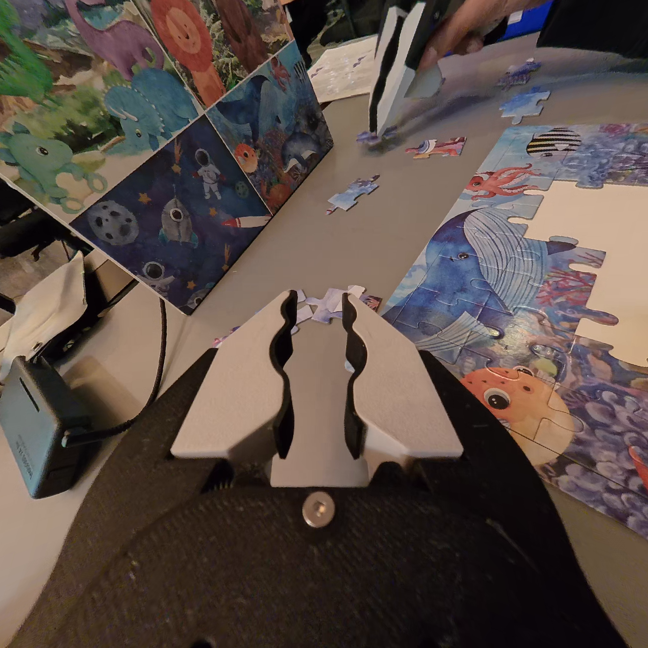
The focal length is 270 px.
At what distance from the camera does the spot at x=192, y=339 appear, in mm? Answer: 250 mm
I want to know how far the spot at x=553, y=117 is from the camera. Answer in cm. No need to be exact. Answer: 26 cm
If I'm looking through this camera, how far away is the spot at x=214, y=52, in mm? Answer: 241 mm
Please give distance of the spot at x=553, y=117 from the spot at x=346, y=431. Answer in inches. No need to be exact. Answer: 14 in
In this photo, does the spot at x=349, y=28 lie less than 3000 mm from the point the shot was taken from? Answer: yes
